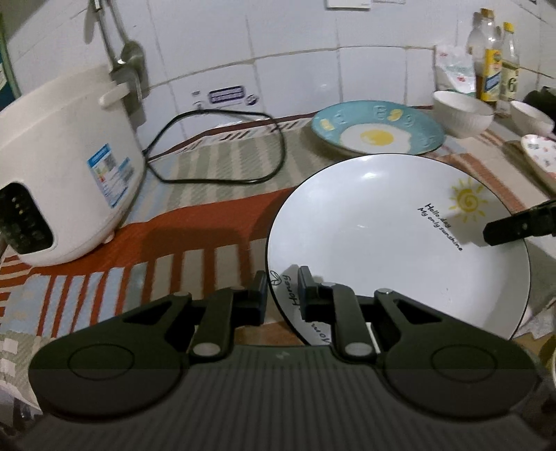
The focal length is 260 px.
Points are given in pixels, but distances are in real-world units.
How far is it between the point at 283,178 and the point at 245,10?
0.29 m

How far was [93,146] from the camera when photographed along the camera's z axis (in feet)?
0.73

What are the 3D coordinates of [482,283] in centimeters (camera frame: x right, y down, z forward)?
(15.1, 5.2, 14.6)

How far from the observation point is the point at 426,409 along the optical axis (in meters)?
0.04

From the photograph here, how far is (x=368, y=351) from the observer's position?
0.189ft

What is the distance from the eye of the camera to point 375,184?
0.727ft

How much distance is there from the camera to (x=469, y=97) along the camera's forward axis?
0.35 metres

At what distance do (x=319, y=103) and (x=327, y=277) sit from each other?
0.38 m

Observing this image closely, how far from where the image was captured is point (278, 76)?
1.331 ft

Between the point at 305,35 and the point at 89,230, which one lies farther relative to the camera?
the point at 305,35

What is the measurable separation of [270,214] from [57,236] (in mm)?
238

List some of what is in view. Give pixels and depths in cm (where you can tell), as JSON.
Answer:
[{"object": "white bowl", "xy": [462, 113], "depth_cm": 30.3}, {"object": "white plate", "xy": [382, 243], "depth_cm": 18.9}, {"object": "blue plate", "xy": [417, 135], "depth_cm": 34.7}, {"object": "white rice cooker", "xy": [66, 167], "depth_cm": 18.8}, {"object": "floral plate", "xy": [540, 153]}]

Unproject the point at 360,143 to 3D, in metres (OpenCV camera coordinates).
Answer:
(0.114, -0.101, 0.350)

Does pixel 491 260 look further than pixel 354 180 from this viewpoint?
No

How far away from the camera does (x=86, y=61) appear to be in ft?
0.97

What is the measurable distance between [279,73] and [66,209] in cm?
38.2

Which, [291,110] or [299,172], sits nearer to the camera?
[299,172]

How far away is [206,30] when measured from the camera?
12.92 inches
